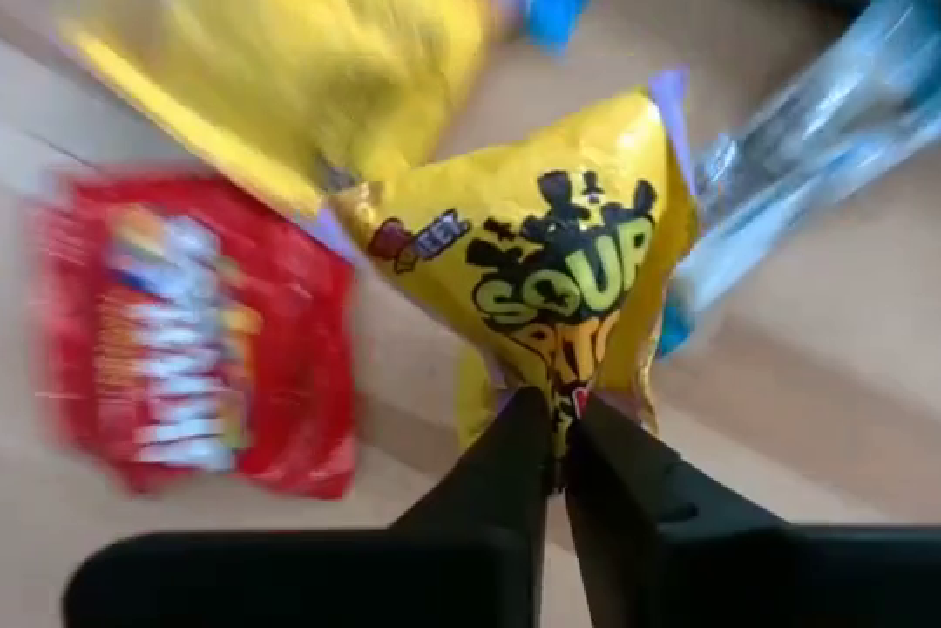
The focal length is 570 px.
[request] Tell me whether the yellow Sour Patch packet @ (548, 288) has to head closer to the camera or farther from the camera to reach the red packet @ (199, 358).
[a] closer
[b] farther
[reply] [b] farther
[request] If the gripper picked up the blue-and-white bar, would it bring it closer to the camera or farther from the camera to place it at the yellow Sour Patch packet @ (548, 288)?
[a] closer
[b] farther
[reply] [a] closer
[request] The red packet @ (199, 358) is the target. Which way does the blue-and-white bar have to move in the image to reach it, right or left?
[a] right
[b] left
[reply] [b] left
